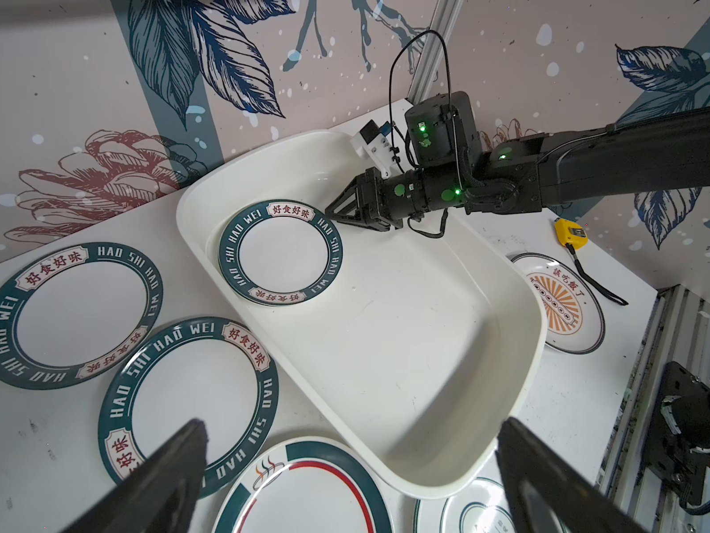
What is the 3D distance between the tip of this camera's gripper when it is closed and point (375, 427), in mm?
307

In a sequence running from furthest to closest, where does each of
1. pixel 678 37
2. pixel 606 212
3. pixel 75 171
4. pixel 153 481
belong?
pixel 606 212 > pixel 678 37 > pixel 75 171 > pixel 153 481

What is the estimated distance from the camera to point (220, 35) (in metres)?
0.417

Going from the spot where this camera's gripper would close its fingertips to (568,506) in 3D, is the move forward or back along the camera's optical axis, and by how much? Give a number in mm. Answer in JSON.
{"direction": "back", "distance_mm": 29}

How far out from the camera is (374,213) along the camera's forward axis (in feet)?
1.303

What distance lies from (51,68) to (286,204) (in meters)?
0.300

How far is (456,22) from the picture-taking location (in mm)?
685

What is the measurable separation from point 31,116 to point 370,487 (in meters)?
0.543

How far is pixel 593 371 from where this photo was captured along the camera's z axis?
480mm

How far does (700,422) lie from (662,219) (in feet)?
1.198

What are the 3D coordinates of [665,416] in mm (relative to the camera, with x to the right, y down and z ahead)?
(456, 206, 449)

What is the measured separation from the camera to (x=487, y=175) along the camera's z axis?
330mm

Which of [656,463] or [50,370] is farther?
[656,463]

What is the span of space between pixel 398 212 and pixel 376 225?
1.46 inches

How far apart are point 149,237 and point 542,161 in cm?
51.4

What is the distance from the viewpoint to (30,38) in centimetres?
29.4

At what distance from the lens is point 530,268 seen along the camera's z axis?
1.862 feet

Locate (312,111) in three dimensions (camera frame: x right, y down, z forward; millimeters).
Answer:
(-91, -307, 628)

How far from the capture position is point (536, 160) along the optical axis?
298 millimetres

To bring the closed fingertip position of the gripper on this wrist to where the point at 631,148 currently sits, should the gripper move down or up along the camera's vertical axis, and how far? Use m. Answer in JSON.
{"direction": "up", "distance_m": 0.143}

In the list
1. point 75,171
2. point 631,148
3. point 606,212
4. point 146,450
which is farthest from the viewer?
point 606,212

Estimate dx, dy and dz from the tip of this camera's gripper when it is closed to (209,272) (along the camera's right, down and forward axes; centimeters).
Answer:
(-16.2, -4.2, 23.7)

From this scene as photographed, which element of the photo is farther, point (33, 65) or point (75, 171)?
point (75, 171)

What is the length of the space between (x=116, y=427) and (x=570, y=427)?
0.563 metres

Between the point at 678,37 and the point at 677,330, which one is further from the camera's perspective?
the point at 677,330

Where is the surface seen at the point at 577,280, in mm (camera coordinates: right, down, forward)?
(422, 25, 573)

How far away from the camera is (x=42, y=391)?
12.68 inches
